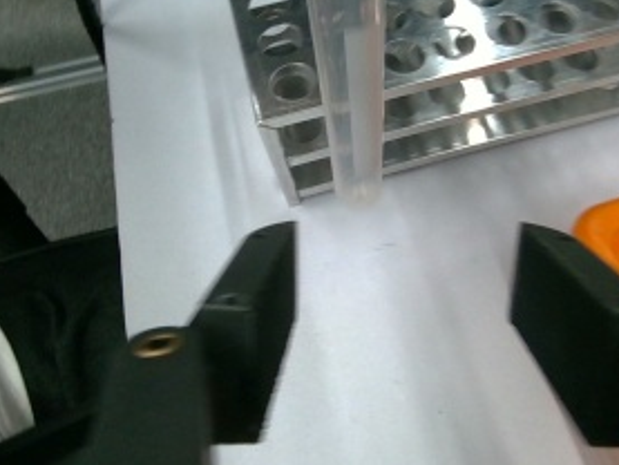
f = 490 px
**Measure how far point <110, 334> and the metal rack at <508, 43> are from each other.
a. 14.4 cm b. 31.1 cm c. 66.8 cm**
b

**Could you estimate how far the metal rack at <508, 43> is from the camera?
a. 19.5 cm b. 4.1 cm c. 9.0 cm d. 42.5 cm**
a

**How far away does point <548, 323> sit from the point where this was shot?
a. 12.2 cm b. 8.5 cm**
b

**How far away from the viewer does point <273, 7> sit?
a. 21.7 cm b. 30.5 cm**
a

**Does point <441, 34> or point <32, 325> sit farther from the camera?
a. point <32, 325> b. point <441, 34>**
a

